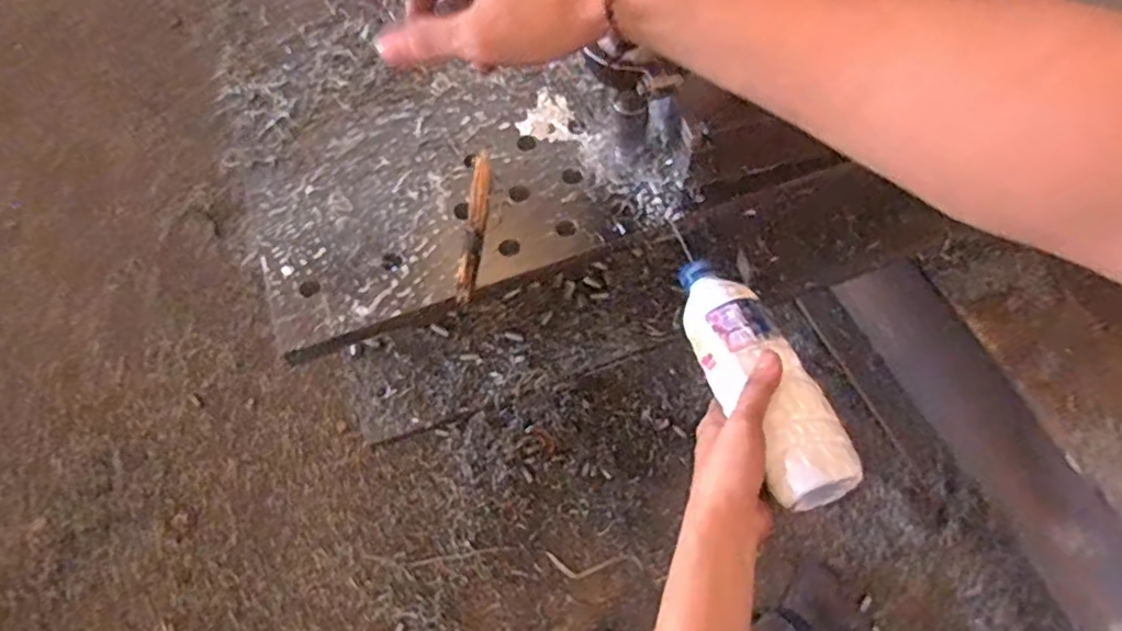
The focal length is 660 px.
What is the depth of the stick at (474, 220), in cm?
77.7
